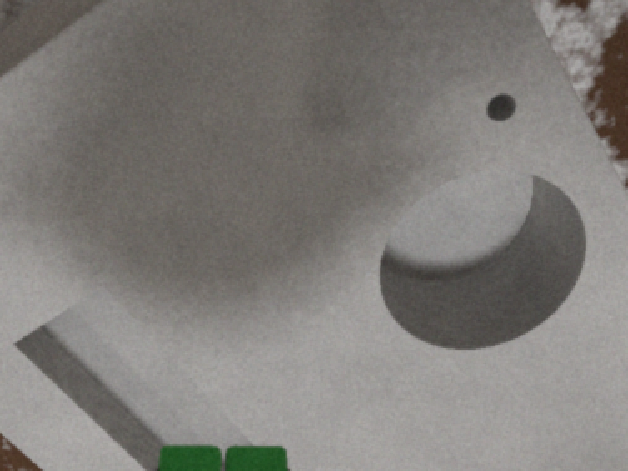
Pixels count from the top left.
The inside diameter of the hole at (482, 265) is 1.9 inches.
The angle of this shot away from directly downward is 30°.
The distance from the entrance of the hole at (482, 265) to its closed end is 1.2 inches.
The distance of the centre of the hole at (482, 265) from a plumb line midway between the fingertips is 2.4 inches.
